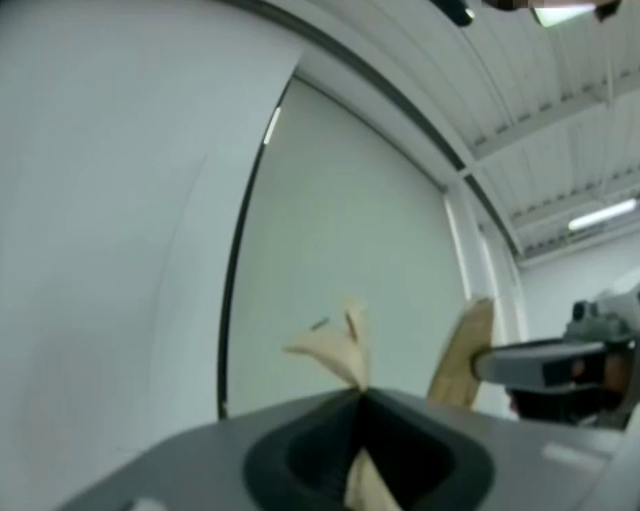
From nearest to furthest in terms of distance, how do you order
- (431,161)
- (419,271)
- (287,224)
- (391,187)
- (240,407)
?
(240,407)
(287,224)
(419,271)
(391,187)
(431,161)

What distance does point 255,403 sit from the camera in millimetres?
382

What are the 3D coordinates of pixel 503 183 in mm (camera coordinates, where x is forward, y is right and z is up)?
(1817, 2083, 938)

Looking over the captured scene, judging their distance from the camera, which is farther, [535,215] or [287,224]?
[535,215]

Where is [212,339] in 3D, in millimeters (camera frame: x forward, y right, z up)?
(273, -159, -116)

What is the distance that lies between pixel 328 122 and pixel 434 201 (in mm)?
994

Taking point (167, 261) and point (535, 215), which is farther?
point (535, 215)

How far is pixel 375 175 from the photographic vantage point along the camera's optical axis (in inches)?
40.92

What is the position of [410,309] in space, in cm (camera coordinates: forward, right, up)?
(80.0, 38.6, -22.7)

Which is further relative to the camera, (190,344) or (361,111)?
(361,111)

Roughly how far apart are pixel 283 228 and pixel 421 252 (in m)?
0.778

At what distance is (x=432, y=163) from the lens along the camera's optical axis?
1502 mm

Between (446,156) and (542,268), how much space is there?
336.6 centimetres

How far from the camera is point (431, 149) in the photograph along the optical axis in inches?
55.17

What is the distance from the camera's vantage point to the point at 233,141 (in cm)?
42.0

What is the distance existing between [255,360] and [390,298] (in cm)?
53.6

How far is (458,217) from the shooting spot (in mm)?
1489

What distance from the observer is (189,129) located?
1.226ft

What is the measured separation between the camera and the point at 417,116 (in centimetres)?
139.3

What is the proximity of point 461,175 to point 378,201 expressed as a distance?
129.5cm

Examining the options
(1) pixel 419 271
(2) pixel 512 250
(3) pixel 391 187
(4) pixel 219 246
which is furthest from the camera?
(2) pixel 512 250

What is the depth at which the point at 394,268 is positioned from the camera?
32.80 inches

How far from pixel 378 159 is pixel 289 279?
0.950 m
